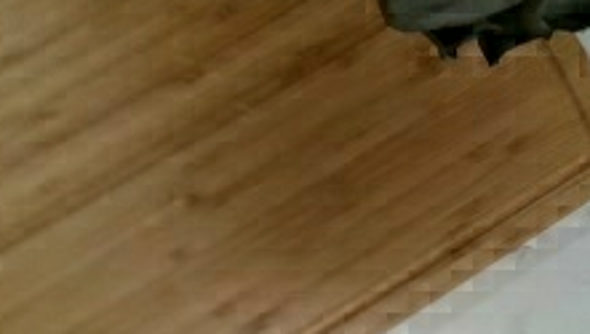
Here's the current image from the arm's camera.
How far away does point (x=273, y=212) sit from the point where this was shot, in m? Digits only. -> 0.420
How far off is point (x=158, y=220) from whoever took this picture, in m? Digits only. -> 0.421
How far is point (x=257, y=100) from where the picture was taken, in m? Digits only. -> 0.435
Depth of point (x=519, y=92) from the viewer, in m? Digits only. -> 0.431
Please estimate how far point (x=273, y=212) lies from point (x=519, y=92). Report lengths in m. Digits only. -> 0.144
